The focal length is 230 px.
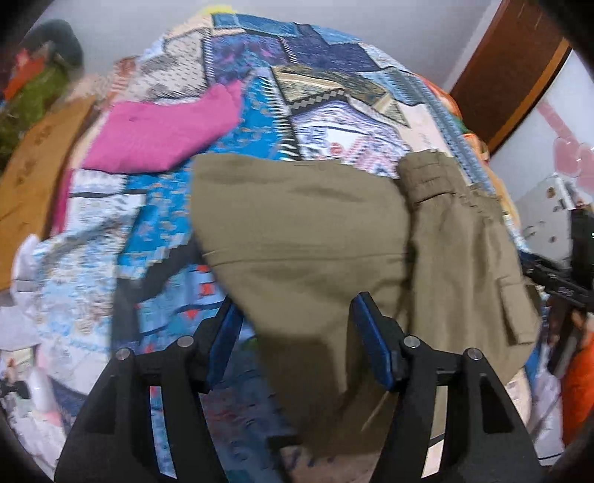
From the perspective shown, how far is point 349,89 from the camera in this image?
0.273 m

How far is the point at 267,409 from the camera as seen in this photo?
0.094 meters

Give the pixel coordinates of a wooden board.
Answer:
(33, 178)

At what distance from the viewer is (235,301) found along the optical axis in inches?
4.06

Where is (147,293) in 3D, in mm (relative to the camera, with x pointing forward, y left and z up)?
(167, 135, -48)

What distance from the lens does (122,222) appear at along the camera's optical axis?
0.195 meters

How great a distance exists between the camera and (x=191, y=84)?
344mm

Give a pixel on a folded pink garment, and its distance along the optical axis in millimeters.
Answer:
(163,134), 258 millimeters

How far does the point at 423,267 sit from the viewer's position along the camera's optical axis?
0.117 meters

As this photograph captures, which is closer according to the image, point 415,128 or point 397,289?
point 397,289

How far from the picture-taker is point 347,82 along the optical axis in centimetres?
29.2

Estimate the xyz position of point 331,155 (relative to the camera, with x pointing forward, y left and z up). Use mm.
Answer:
(191, -29, 75)

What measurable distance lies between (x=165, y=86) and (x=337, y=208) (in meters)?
0.439

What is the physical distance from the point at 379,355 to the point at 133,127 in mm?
398

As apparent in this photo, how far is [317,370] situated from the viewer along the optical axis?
0.098 m

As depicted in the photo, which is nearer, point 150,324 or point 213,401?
point 213,401

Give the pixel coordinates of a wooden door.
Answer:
(512, 55)

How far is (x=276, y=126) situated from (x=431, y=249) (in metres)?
0.204

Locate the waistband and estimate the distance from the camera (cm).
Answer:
(438, 178), 14.3 cm

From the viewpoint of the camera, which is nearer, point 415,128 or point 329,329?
point 329,329

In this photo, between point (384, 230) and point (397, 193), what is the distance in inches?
1.70

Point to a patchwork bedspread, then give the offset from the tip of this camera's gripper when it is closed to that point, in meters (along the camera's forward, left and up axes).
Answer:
(259, 111), offset (0.123, 0.049, 0.198)
